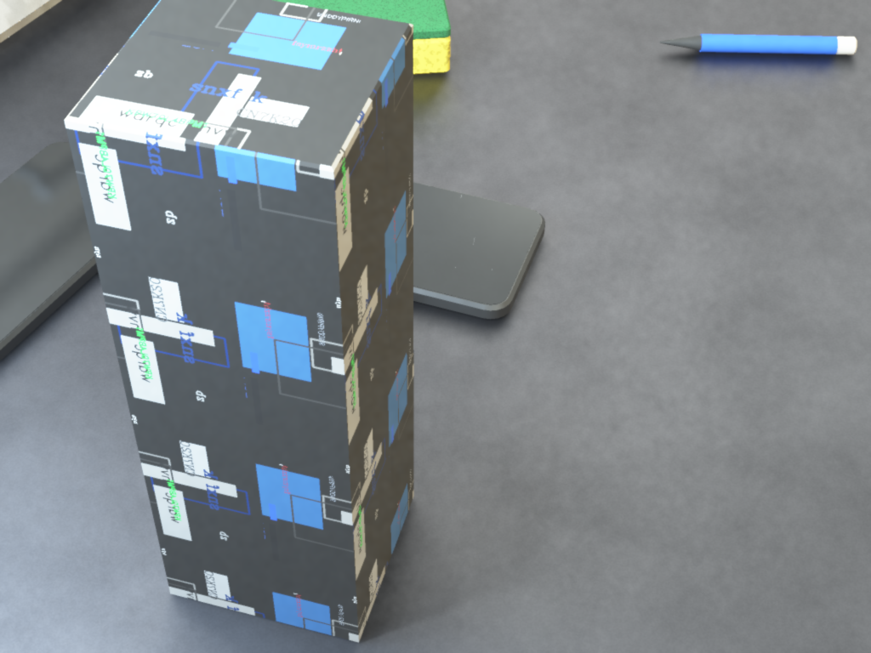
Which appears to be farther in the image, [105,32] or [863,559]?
[105,32]

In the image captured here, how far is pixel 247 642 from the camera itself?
47.0 centimetres

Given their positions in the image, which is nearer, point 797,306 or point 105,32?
point 797,306

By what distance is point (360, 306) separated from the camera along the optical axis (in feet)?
1.232

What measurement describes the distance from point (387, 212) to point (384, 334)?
0.044 metres

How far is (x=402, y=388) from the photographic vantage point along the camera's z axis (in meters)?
0.454

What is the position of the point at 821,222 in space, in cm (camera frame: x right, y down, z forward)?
(17.7, -4.8, 62.9)

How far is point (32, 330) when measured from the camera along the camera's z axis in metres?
0.572

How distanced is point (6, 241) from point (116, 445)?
0.419 feet

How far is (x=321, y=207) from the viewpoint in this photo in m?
0.333

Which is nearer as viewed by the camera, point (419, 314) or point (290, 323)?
point (290, 323)

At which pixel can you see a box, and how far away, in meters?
(262, 294), 0.361 meters

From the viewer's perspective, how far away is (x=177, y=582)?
476 millimetres

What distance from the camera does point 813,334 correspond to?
1.897 feet

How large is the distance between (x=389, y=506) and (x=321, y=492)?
0.206 ft

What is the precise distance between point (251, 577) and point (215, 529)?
0.025 metres

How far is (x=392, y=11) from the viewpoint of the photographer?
700mm

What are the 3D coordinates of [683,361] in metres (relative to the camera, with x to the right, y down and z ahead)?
(0.103, 0.015, 0.566)
